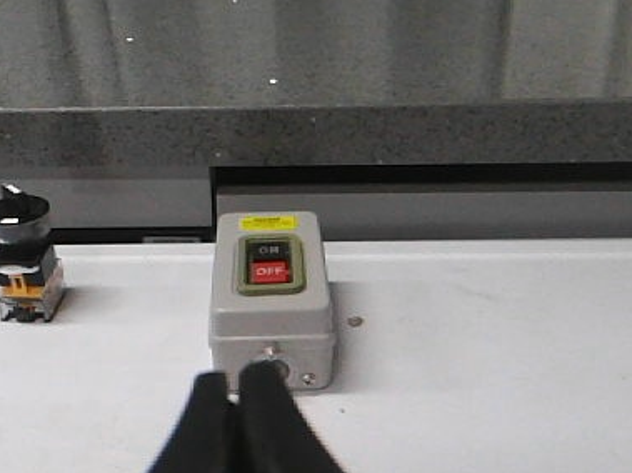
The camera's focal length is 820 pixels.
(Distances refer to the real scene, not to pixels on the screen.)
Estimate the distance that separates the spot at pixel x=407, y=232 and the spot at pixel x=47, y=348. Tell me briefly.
Straight line: 0.241 metres.
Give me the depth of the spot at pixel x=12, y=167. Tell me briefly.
Close to 0.498 metres.
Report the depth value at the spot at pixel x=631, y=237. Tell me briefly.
It's roughly 0.549 metres from the lens.
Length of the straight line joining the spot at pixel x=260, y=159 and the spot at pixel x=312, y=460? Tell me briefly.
approx 0.419 metres
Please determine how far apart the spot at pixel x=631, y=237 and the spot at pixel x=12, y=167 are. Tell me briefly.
roughly 0.394 metres
